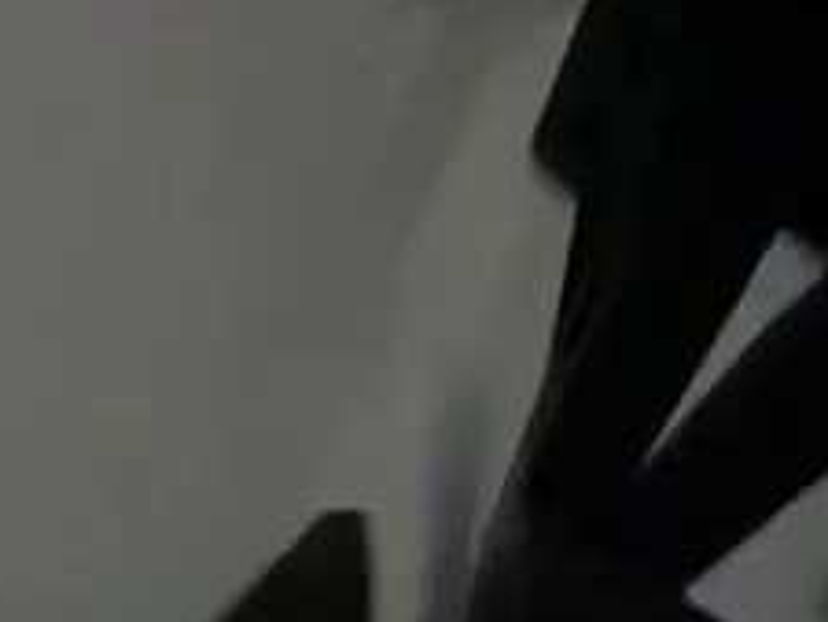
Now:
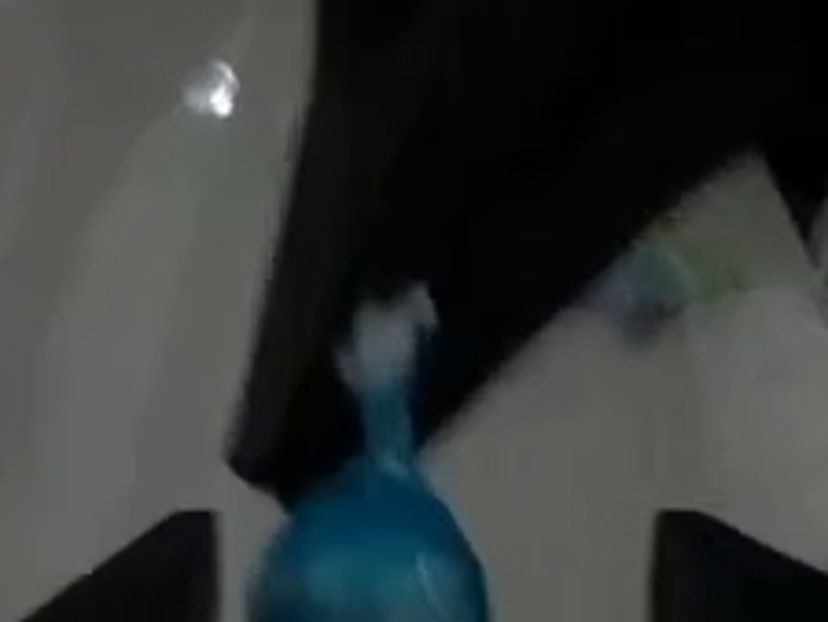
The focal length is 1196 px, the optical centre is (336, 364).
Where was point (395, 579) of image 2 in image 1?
moved
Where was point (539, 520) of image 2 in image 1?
hidden
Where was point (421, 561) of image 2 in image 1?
moved
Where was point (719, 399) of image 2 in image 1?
out of view
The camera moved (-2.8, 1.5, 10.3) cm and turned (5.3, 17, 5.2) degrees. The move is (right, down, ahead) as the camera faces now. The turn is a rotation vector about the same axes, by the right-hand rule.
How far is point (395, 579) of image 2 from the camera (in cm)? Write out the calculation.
Match in image 1: it moved, so can't triangulate
Depth by eye ~ 8.6 cm
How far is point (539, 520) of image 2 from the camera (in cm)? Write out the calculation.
Match in image 1: hidden, so can't triangulate
Depth by eye ~ 36.2 cm
